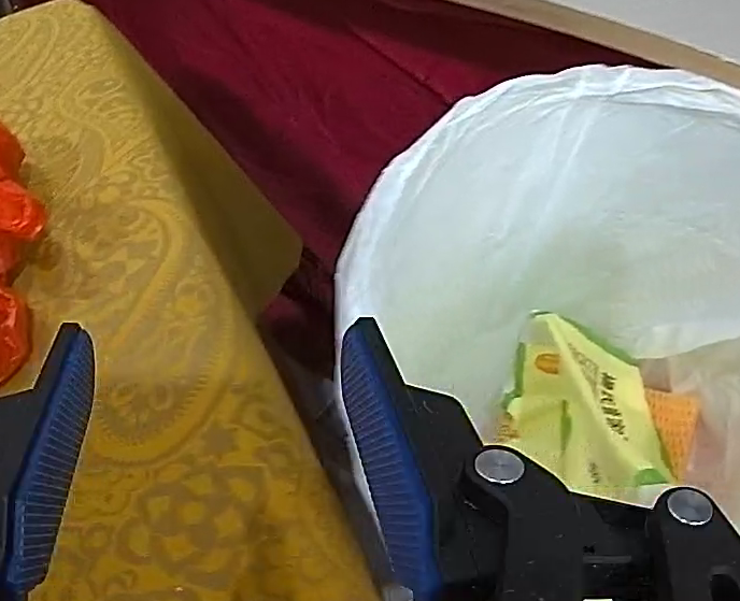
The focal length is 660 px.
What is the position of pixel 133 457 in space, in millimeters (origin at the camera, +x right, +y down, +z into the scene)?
(-80, 58, 221)

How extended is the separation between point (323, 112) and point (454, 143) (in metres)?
0.440

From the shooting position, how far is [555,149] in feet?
1.032

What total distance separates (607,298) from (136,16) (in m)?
0.668

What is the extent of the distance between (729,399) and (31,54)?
0.522 metres

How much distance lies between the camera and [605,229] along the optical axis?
1.165ft

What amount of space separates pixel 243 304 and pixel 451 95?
0.336 m

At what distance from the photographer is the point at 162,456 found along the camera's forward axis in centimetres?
22.1

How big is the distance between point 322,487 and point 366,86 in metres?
0.481

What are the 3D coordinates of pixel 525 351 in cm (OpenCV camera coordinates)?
(9.5, 3.2, 39.9)

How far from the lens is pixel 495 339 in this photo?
1.271 feet

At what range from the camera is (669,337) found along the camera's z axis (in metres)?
0.381

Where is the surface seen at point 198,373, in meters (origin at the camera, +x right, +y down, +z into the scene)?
(-0.062, 0.028, 0.241)

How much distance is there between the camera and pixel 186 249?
0.933 ft

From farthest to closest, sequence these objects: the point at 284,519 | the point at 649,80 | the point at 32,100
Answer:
the point at 32,100 > the point at 649,80 > the point at 284,519

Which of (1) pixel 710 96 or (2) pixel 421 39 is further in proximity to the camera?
(2) pixel 421 39

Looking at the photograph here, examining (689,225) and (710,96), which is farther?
(689,225)

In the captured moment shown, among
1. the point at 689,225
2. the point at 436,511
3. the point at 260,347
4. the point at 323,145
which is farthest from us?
the point at 323,145

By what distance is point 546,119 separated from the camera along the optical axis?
0.302 meters

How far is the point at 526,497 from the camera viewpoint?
0.082 meters

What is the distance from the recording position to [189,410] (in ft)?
0.762

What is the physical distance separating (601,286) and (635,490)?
0.135 meters
